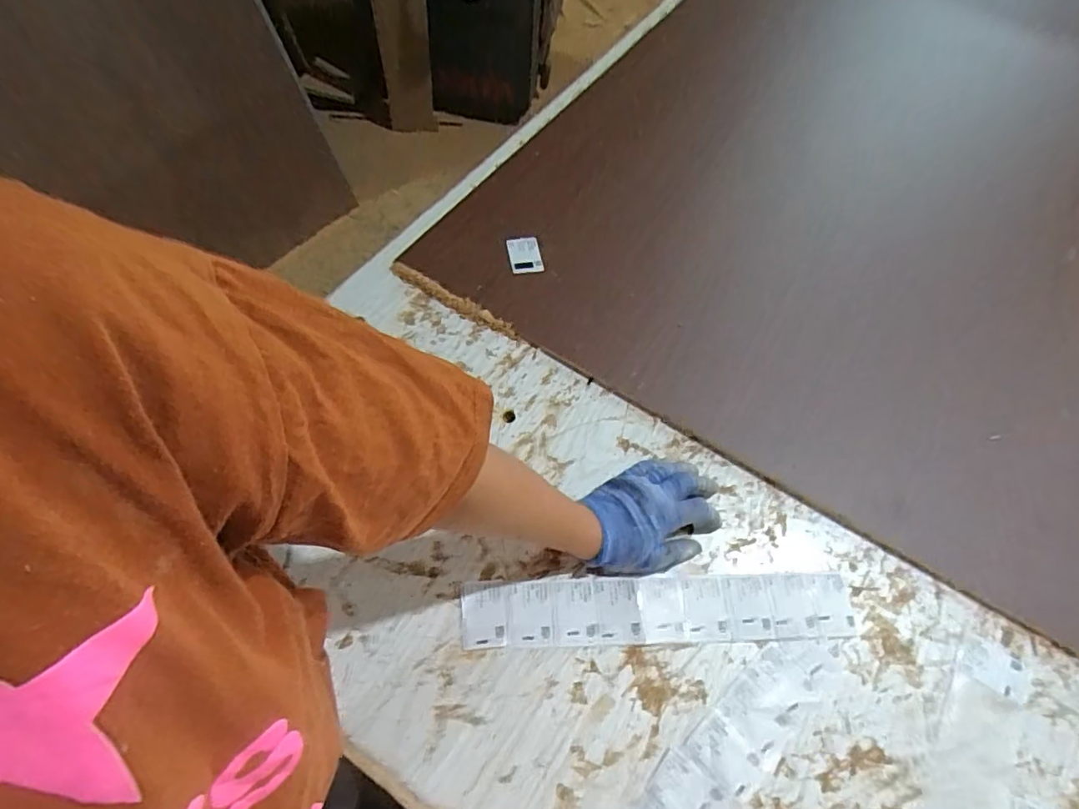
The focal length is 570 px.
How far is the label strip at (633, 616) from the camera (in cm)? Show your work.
Opposite edges: (460, 616), (852, 606)
True size ≈ 37.5 cm
Size in pixels = √((852 - 460)² + (616 - 606)²) = 392 px
Distance from the camera = focal length · true size / size in pixels = 570 · 37.5 / 392 = 54.5 cm
